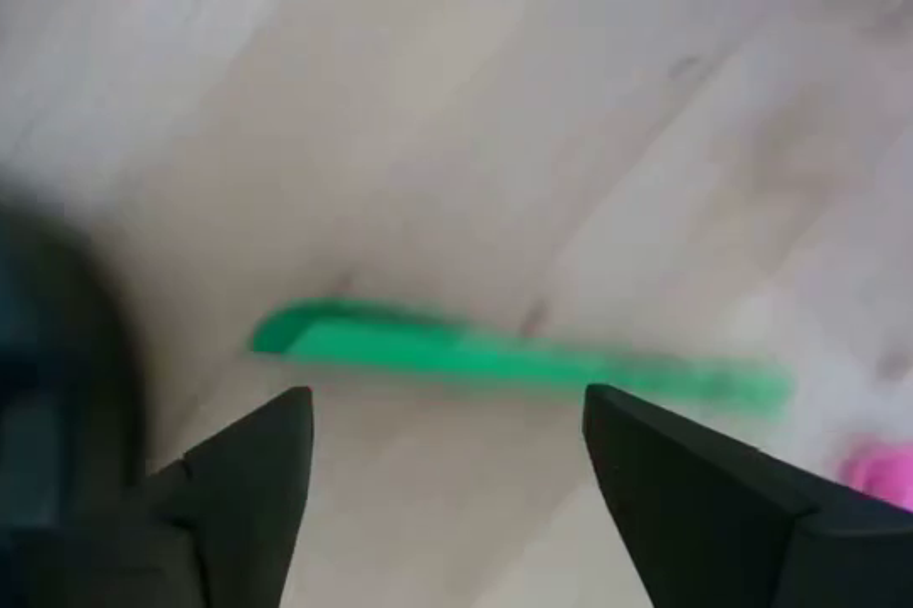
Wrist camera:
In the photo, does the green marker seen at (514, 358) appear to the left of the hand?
No.

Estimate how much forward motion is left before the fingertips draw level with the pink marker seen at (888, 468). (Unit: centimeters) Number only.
2.1

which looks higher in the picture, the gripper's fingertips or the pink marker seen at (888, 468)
The gripper's fingertips.

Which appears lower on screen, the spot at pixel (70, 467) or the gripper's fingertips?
The spot at pixel (70, 467).

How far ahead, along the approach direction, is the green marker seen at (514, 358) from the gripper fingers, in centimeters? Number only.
3.2

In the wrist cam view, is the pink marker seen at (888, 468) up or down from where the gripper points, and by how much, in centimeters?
down 3.0

